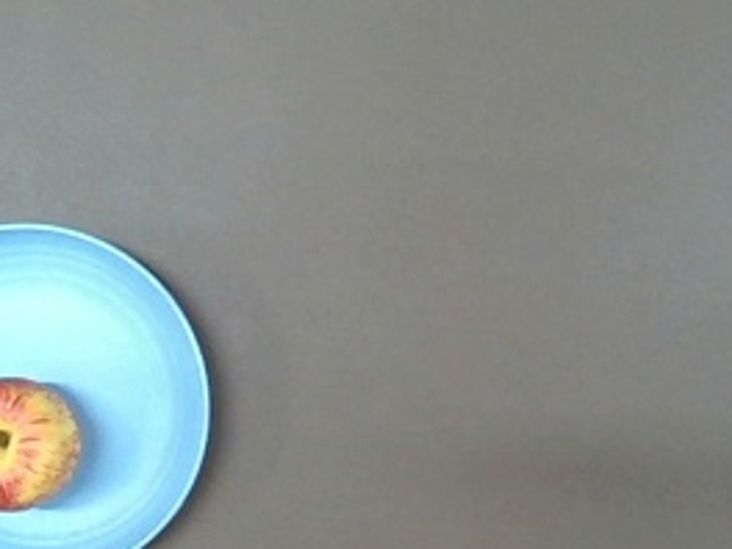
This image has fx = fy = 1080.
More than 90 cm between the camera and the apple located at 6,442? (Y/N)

N.

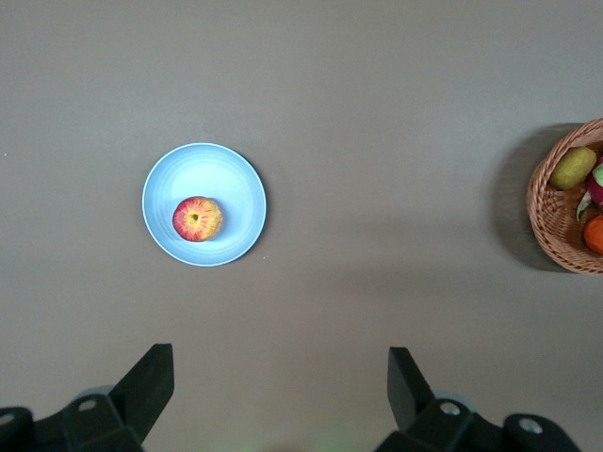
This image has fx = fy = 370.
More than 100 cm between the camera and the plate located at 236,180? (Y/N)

N.

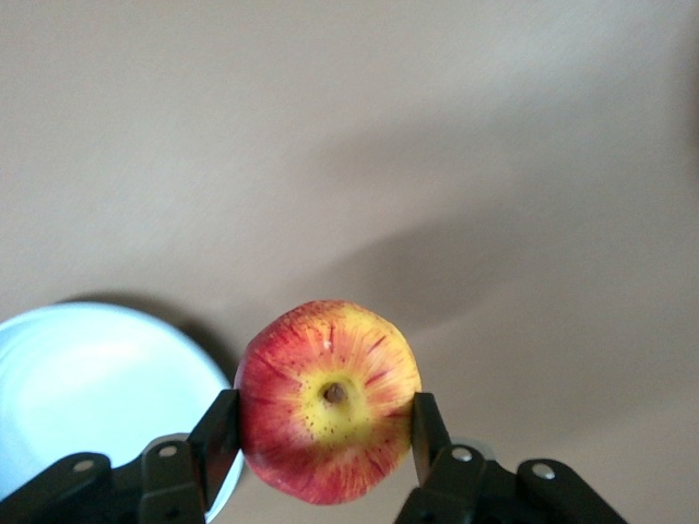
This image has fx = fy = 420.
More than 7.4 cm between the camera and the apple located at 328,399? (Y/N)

Y.

